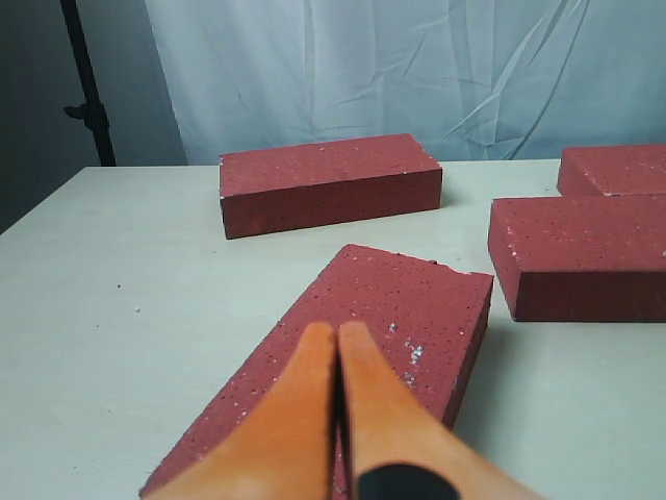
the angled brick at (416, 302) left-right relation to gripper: Right
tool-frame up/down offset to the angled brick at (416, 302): Down: 4.0 inches
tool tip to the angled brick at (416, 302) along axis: 8.4 inches
